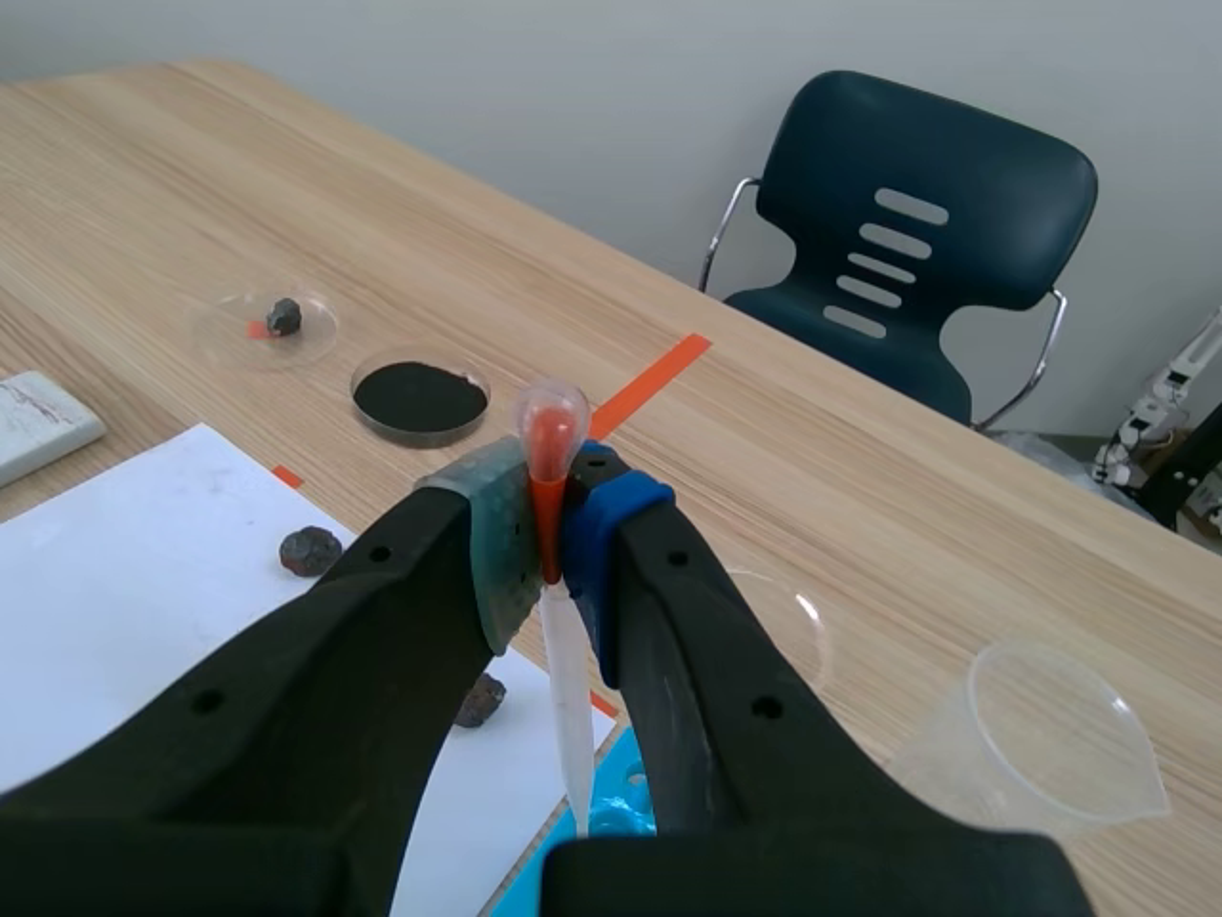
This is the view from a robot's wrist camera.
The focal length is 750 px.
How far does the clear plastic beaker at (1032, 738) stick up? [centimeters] 9.8 cm
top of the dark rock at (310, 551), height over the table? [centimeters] 2.0 cm
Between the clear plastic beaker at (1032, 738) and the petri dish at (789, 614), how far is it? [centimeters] 13.5 cm
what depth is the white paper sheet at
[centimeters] 35.5 cm
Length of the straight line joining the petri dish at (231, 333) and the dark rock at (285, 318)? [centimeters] 3.8 cm
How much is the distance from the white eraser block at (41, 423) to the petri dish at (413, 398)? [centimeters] 19.9 cm
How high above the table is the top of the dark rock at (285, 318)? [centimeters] 1.7 cm
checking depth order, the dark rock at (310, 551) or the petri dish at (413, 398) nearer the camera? the dark rock
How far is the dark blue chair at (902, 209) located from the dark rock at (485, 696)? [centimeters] 102.0 cm
